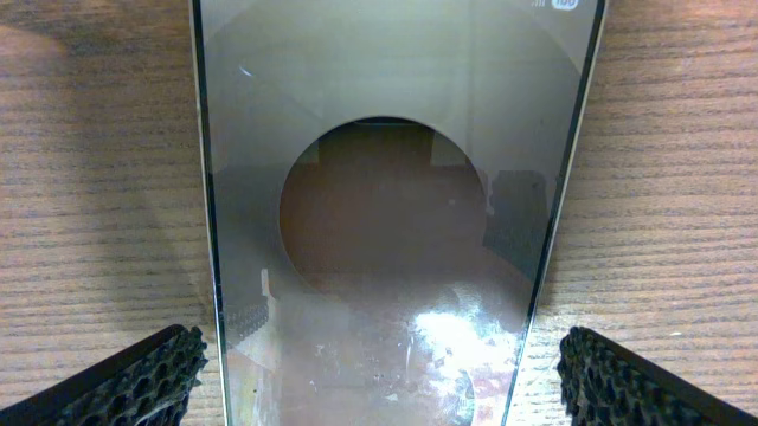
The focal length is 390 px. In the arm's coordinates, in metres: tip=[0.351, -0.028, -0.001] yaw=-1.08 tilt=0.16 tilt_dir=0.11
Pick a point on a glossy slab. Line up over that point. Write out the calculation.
Glossy slab: pixel (391, 237)
Where the gripper would land: (376, 329)
Offset right in the picture ≈ 0.004 m
Offset up in the picture ≈ 0.026 m
Picture right, in the arm's axes = (cos(yaw), sin(yaw)) = (cos(-1.08), sin(-1.08)) = (0.471, -0.882)
Picture up, in the arm's axes = (-sin(yaw), cos(yaw)) = (0.882, 0.471)
Move = offset right * picture right + offset up * picture up = 0.004 * (0.471, -0.882) + 0.026 * (0.882, 0.471) = (0.025, 0.009) m
New position = tip + move = (0.351, -0.028) + (0.025, 0.009) = (0.376, -0.019) m
Length of the move = sqrt(0.025^2 + 0.009^2) = 0.027 m
Already lined up (within 0.02 m)? 0.027 >= 0.02, so no
